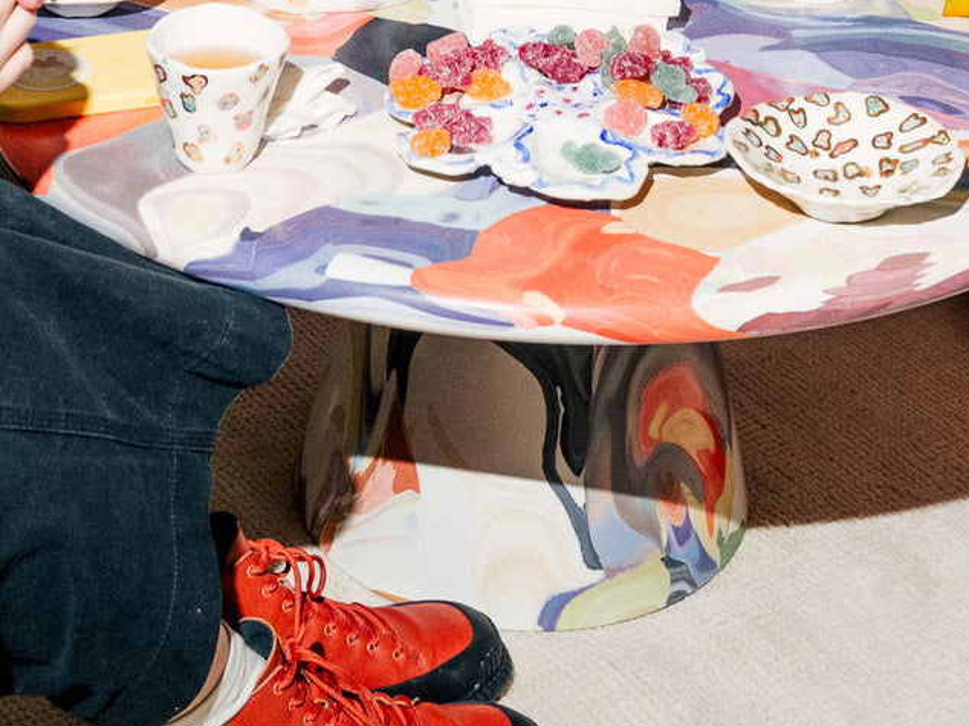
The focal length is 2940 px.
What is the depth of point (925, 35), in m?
2.242
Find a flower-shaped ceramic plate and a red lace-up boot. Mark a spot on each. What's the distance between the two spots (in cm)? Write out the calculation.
Flower-shaped ceramic plate: at (573, 127), depth: about 204.3 cm
Red lace-up boot: at (361, 632), depth: about 218.1 cm
Gap in the image plane: about 41.6 cm
Depth gap = 218.1 - 204.3 = 13.8 cm
Straight-line distance = sqrt(gap in the image plane^2 + depth gap^2) = sqrt(41.6^2 + 13.8^2) = 43.8 cm
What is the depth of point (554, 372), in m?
2.293
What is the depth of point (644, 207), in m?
2.025
